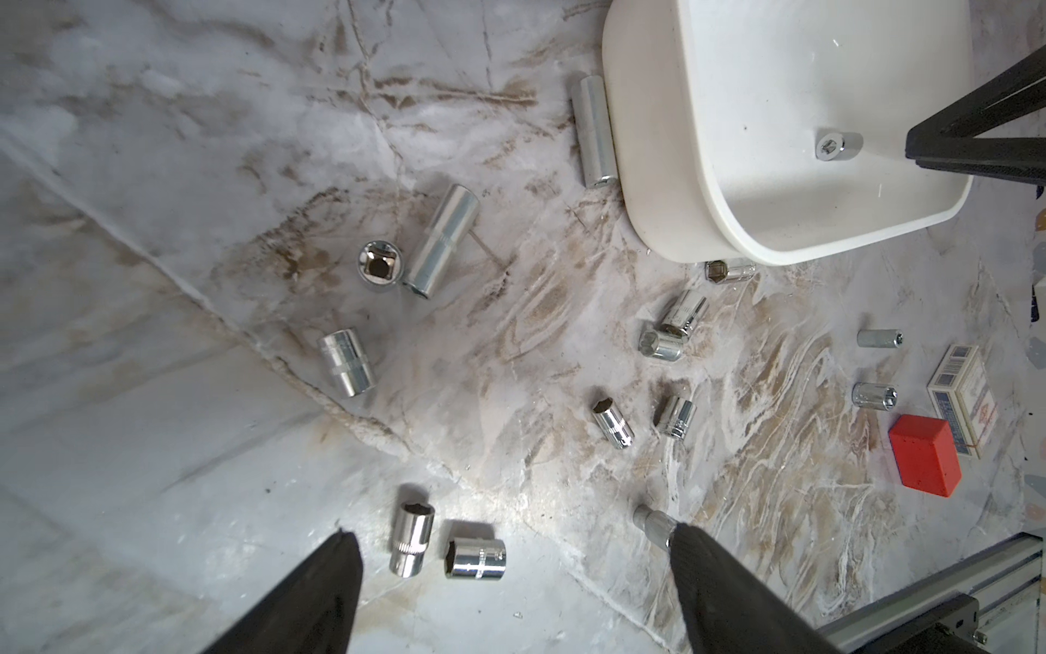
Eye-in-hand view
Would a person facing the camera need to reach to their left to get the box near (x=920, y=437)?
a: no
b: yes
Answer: b
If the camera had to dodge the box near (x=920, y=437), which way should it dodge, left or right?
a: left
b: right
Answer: a
